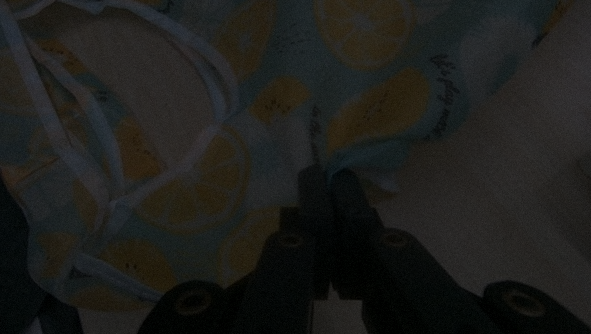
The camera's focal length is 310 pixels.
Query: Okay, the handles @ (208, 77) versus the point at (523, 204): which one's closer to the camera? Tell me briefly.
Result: The point at (523, 204), I think.
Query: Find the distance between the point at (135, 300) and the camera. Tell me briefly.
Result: Roughly 5.6 inches.
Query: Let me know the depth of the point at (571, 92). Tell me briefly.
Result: Estimated at 6.2 inches.
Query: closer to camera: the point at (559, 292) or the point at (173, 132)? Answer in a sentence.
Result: The point at (559, 292) is the nearer one.
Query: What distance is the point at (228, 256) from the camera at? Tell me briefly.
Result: About 5.6 inches from the camera.
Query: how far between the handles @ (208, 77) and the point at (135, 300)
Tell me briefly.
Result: Just about 4.9 inches.
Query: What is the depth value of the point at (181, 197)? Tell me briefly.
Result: Somewhere near 6.2 inches.
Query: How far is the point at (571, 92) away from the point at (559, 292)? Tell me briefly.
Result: Just about 4.0 inches.
